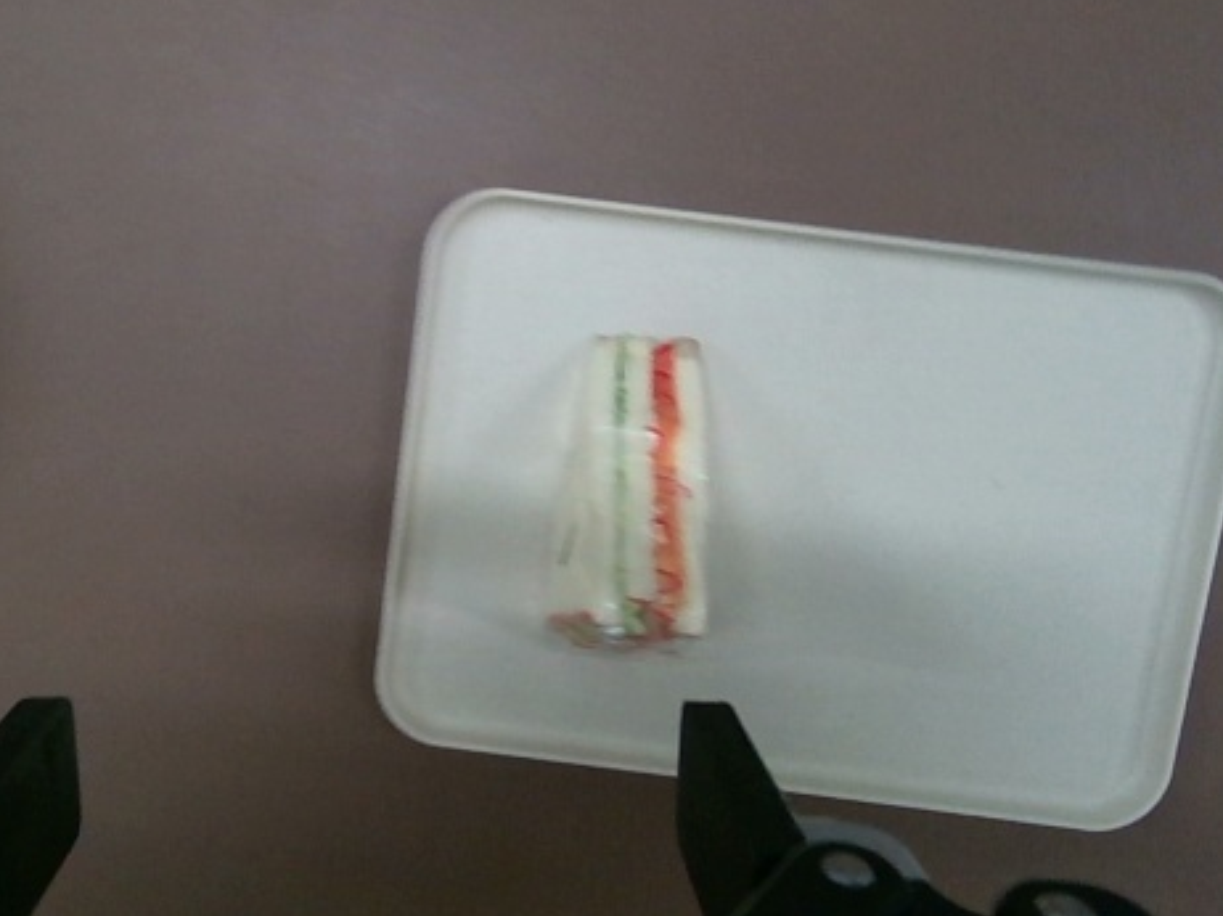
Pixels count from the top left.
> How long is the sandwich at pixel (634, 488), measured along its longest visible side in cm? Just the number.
13.5
